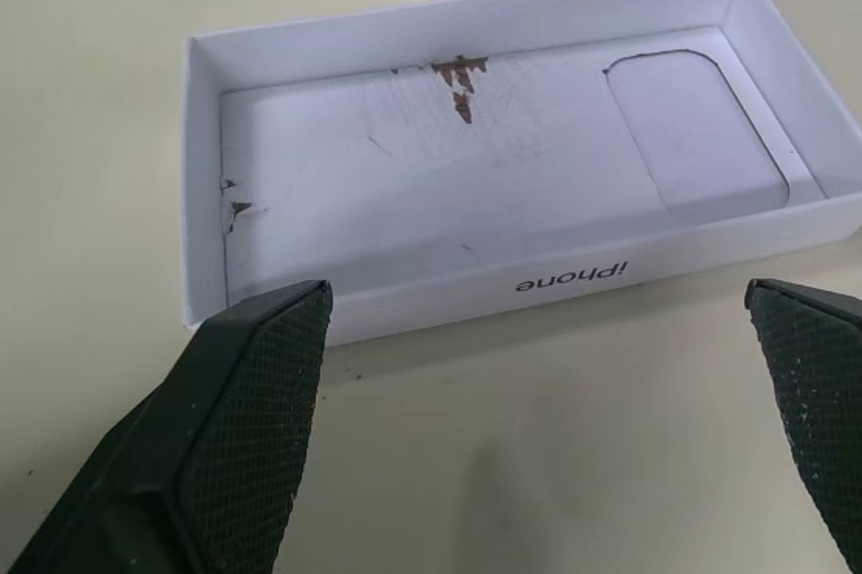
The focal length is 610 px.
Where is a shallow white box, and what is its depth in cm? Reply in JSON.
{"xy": [604, 136], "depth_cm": 22.7}
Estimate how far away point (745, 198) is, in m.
0.22
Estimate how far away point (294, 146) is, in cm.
21.5
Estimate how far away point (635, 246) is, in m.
0.17
